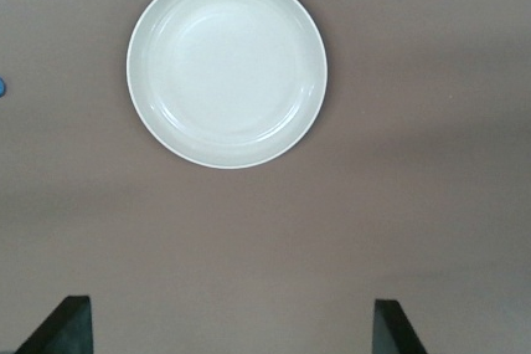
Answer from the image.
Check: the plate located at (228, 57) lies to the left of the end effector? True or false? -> true
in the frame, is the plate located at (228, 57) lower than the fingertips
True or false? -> false
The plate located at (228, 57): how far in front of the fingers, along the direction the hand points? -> 338 mm
